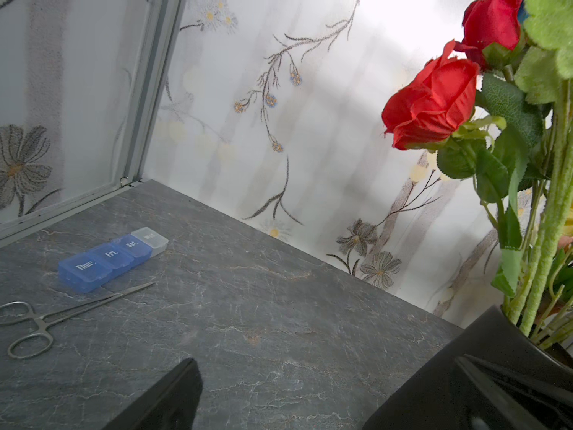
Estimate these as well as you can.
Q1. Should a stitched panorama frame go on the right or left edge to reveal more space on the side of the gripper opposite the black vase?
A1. Left.

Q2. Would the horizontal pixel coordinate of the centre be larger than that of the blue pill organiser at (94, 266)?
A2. Yes.

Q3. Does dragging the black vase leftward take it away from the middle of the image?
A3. No.

